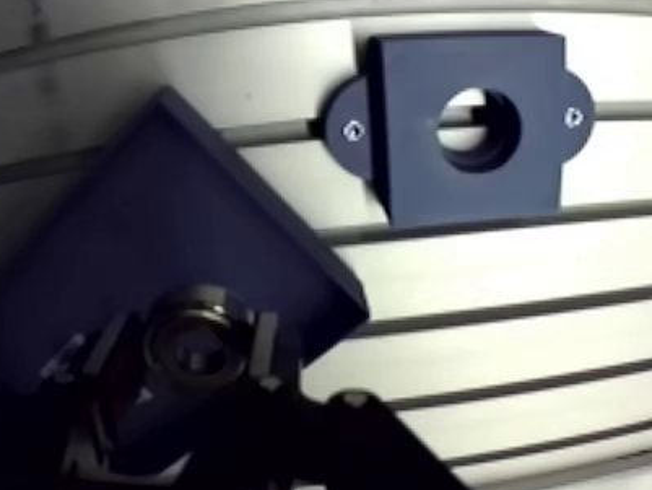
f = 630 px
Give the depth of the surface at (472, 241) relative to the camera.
Estimated at 11.2 in.

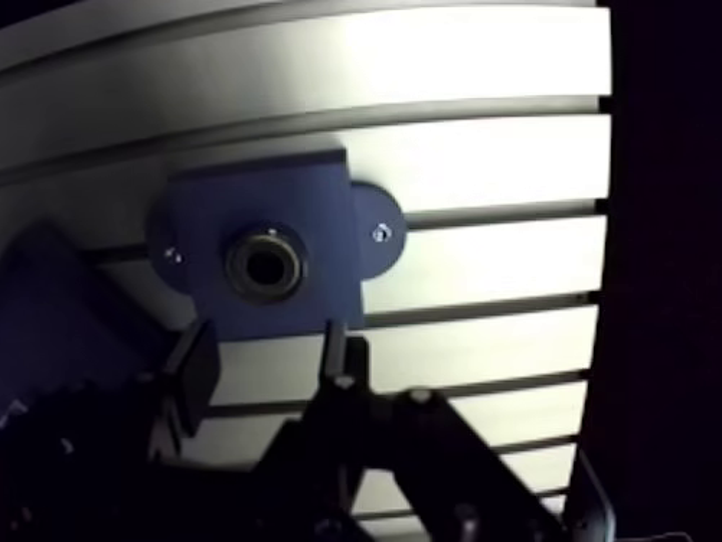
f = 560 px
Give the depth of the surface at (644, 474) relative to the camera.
Estimated at 64.9 in.

